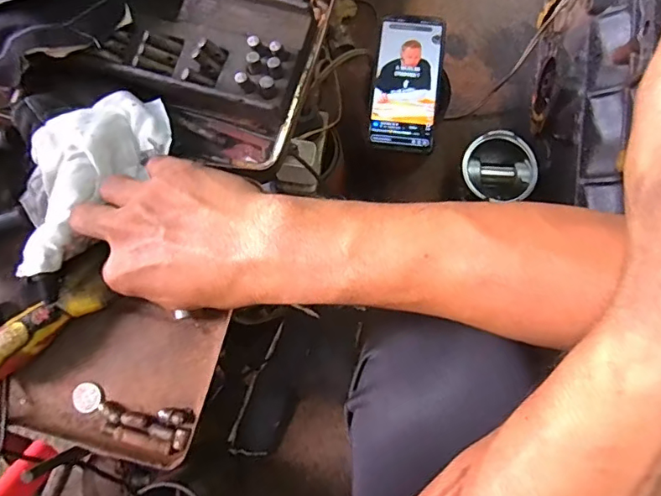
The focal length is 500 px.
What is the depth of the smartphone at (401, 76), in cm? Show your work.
Opposite edges: (415, 17), (398, 150)
Real size parallel to the image plane ≈ 15.4 cm
Apparent size = √((415 - 398)² + (150 - 17)²) = 134 px
Depth = focal length × real size / apparent size = 500 × 15.4 / 134 = 57.5 cm
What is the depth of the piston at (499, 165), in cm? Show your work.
Opposite edges: (460, 167), (538, 168)
Real size parallel to the image plane ≈ 11.2 cm
Apparent size = √((538 - 460)² + (168 - 167)²) = 78 px
Depth = focal length × real size / apparent size = 500 × 11.2 / 78 = 71.8 cm
